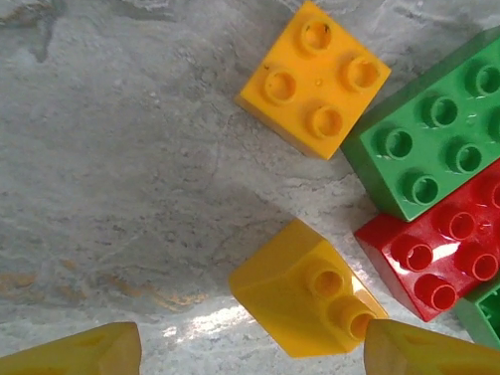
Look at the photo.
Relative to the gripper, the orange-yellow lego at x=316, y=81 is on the right.
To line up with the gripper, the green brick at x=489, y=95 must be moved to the left in this image.
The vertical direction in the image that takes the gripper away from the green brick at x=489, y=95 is down.
